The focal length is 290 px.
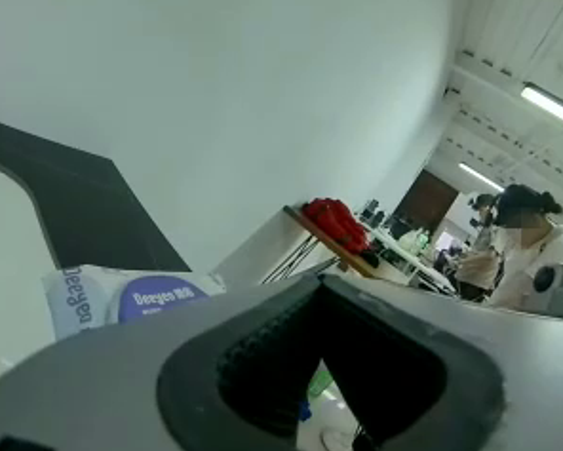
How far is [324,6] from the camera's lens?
633 mm

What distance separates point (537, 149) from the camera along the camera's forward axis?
3.039 m

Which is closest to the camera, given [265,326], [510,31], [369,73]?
[265,326]

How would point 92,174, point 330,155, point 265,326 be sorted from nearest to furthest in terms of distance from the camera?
point 265,326 < point 92,174 < point 330,155

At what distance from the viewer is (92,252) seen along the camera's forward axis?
0.324m

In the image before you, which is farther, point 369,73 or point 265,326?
point 369,73

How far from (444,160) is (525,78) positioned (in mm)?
2417

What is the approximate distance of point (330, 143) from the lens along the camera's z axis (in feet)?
4.265

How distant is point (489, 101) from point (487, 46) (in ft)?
3.550

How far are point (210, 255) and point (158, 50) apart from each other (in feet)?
2.689

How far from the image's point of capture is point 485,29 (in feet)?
6.096

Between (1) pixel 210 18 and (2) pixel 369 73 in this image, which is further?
(2) pixel 369 73

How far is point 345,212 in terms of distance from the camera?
143.4 centimetres

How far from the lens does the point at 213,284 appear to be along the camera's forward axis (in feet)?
1.264

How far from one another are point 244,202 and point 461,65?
9.739 ft

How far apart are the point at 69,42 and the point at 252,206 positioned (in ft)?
2.798

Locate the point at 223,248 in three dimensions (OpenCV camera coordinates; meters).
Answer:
(-0.231, 0.094, 1.179)

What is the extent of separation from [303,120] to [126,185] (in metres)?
0.681

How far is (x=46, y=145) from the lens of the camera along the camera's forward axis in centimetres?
38.9

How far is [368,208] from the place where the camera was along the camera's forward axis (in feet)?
8.935

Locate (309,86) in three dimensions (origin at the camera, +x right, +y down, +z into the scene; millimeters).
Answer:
(87, -452, 859)

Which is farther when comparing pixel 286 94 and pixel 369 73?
pixel 369 73

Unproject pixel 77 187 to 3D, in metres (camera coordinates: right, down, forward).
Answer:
(-0.303, -0.040, 0.385)
